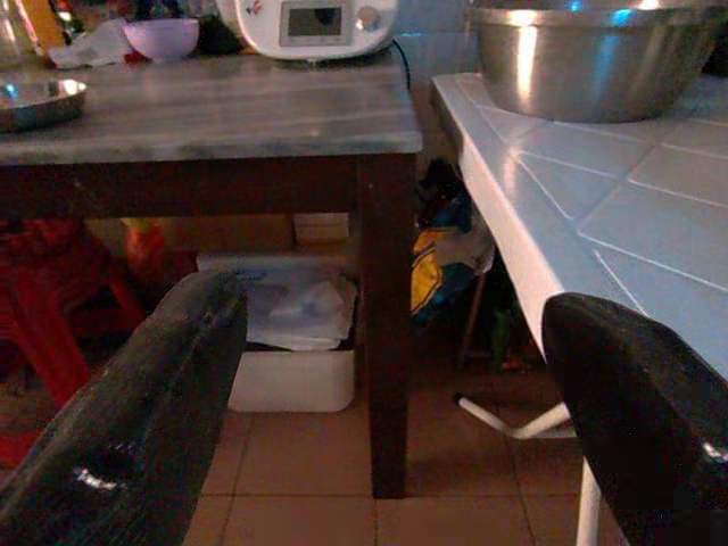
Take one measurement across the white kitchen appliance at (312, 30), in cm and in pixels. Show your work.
Physical size ≈ 25.1 cm
Opposite edges: (241, 30), (391, 30)
Size in the image = 391 - 241 = 150 px
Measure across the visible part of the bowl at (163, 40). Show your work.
Physical size ≈ 12.1 cm
Opposite edges: (130, 42), (197, 39)
Size in the image = sqrt((197 - 130)^2 + (42 - 39)^2) = 67 px
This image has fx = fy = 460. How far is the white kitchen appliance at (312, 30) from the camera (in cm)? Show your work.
Depth = focal length * physical size / size in the image = 460 * 25.1 / 150 = 77.0 cm
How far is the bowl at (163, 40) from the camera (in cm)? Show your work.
Depth = focal length * physical size / size in the image = 460 * 12.1 / 67 = 83.1 cm
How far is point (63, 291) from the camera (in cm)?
81.3
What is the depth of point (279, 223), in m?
1.051
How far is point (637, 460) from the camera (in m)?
0.070
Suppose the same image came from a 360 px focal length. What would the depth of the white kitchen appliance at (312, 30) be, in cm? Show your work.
Depth = focal length * physical size / size in the image = 360 * 25.1 / 150 = 60.2 cm
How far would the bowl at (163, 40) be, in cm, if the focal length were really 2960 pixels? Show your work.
Depth = focal length * physical size / size in the image = 2960 * 12.1 / 67 = 534.6 cm
